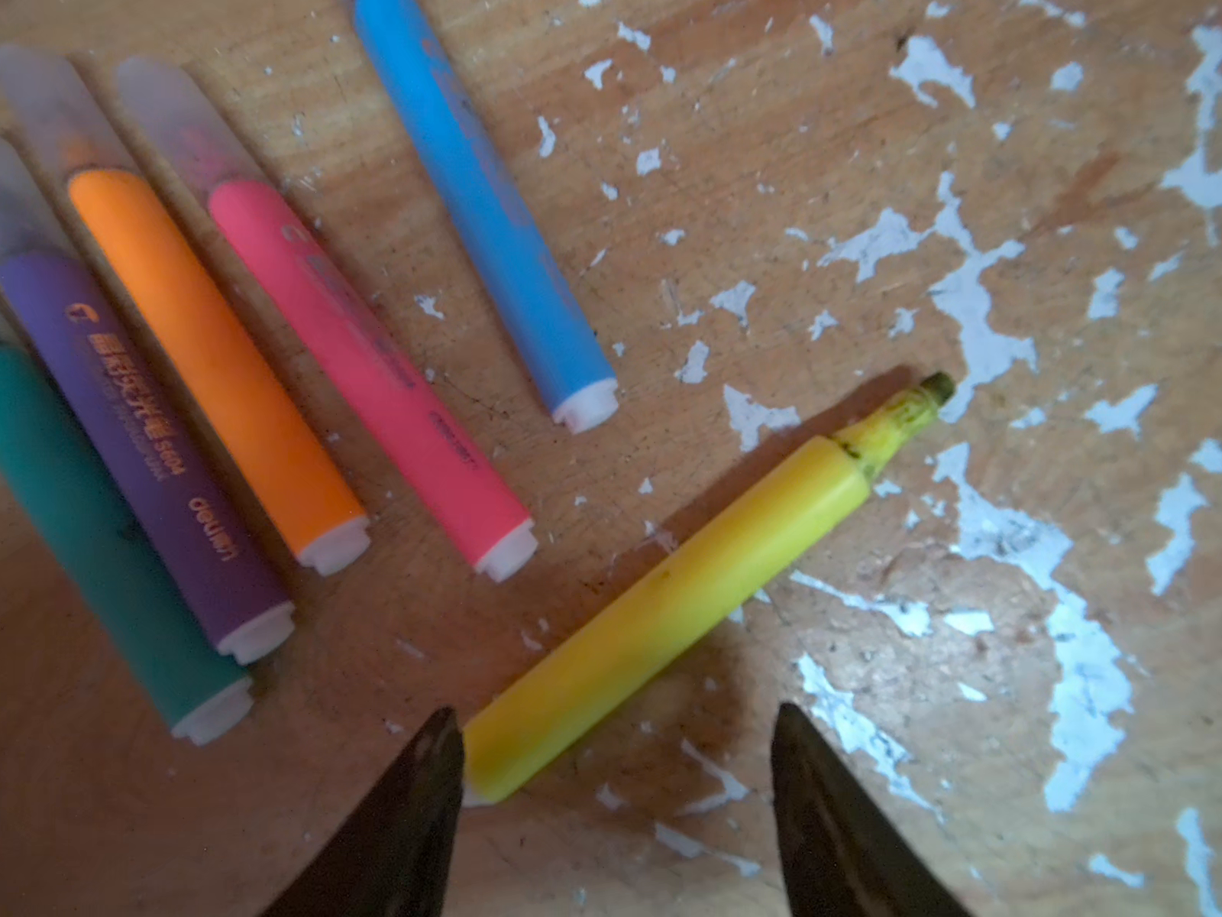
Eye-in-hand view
Along the horizontal axis of the image, is the pink pen located at (x=473, y=504) left or right of the yellow pen located at (x=809, y=491)?
left
Quick one: the pink pen located at (x=473, y=504) narrower than 28 mm?
yes
With the pink pen located at (x=473, y=504) as the goal, is the required motion of the pen cap located at (x=168, y=106) to the left or to the right in the image?
right
